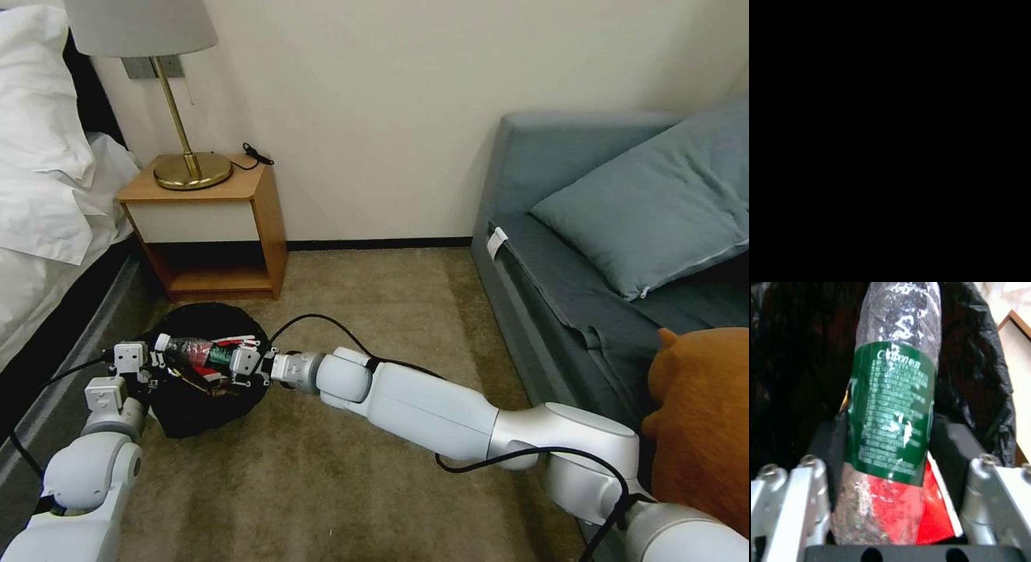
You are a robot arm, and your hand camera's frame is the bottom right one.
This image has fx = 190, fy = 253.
**Which sits in front relative to the camera, the surface at x=991, y=332 or the surface at x=1026, y=429?
A) the surface at x=991, y=332 B) the surface at x=1026, y=429**
A)

**Given the surface at x=1018, y=349 and the surface at x=953, y=314, return the one closer to the camera.
A) the surface at x=953, y=314 B) the surface at x=1018, y=349**
A)

**Looking at this photo, what's the depth of the surface at x=992, y=339?
A) 194 millimeters B) 89 millimeters C) 41 millimeters D) 425 millimeters**
A)

**Judging from the image, how far is the surface at x=991, y=332 from the surface at x=1026, y=429?
A) 101 millimeters B) 49 millimeters C) 209 millimeters D) 430 millimeters**
D)

**Compute the norm of the vector from the surface at x=1018, y=349 to the surface at x=992, y=339.
A) 878 millimeters B) 2950 millimeters C) 479 millimeters D) 1610 millimeters**
C)

